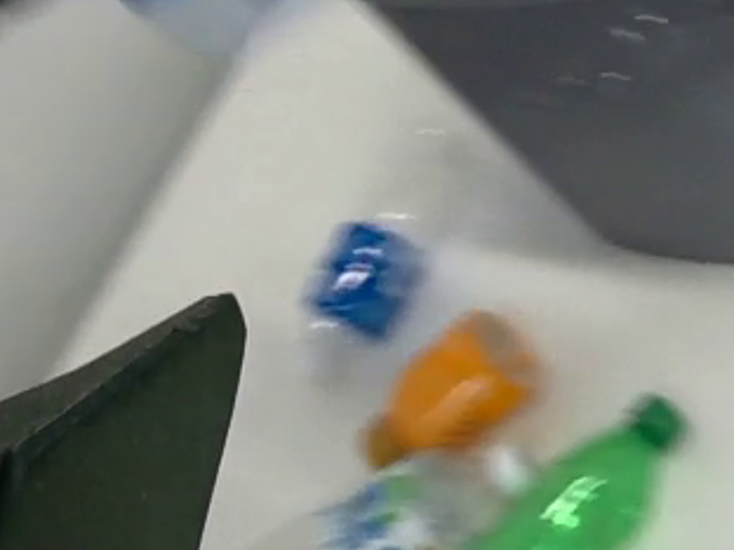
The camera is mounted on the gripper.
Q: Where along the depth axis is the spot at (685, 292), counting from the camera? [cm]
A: 56 cm
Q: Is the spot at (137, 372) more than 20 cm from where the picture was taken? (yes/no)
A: no
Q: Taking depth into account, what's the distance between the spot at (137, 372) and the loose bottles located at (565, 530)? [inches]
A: 16 in
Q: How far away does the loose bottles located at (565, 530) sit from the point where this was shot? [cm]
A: 50 cm
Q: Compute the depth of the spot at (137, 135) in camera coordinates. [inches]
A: 40 in
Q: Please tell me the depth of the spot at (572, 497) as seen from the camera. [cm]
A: 50 cm
